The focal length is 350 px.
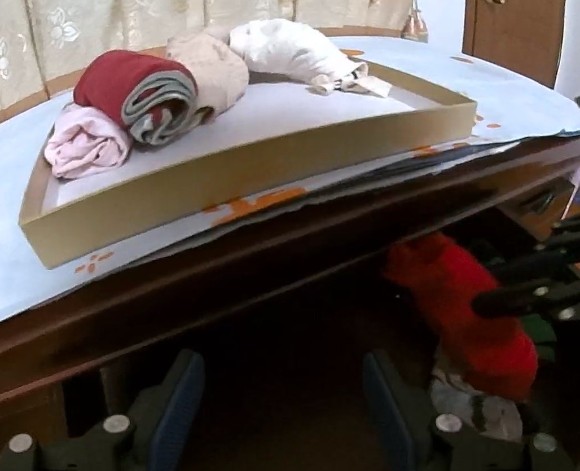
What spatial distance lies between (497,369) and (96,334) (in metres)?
0.23

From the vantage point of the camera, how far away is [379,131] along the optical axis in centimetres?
19.2

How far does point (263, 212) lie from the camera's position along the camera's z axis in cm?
16.2

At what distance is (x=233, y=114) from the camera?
0.28 m

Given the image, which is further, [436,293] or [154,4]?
[154,4]

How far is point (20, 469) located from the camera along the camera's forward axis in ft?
0.15

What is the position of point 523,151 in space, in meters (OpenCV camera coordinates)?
(0.198, -0.077, 0.240)

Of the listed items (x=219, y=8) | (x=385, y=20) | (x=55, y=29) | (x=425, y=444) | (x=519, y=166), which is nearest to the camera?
(x=425, y=444)

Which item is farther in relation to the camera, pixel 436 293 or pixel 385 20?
pixel 385 20

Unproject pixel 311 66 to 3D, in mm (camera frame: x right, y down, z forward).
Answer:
(22, -171, 319)

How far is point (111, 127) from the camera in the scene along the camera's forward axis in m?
0.20

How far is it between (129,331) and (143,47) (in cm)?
59.5

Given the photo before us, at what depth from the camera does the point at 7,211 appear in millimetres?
191

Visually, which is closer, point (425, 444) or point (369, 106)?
point (425, 444)

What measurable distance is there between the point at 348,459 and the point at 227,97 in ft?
0.95

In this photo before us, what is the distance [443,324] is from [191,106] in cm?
22.3

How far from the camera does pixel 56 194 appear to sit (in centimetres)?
19.2

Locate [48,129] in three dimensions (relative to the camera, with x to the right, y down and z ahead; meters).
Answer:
(-0.295, -0.140, 0.336)

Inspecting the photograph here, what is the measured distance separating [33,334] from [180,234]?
8.4 cm

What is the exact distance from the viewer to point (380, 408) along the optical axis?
90 millimetres

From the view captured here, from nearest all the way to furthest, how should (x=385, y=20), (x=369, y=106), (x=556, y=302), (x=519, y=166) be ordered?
(x=556, y=302)
(x=519, y=166)
(x=369, y=106)
(x=385, y=20)

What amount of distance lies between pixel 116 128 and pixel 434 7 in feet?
3.23

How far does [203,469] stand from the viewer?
18.3 cm
